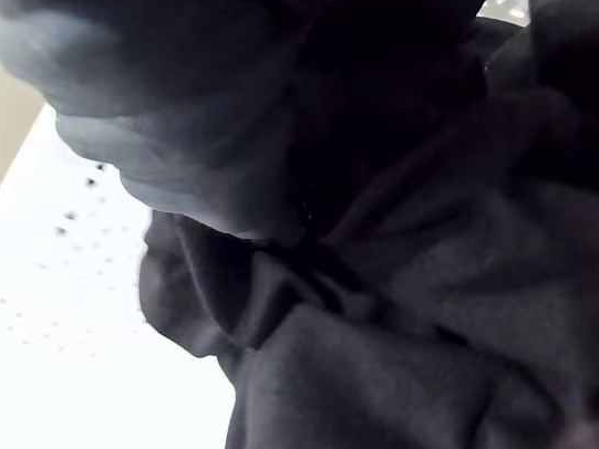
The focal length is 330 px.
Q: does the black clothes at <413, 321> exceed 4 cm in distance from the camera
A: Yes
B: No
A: A
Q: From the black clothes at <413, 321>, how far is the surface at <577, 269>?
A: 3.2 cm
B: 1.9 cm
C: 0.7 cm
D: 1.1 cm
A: A
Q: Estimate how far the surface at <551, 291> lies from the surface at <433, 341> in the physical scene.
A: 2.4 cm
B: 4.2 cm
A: A
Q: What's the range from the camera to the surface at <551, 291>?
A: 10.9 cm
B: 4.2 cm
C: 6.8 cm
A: C
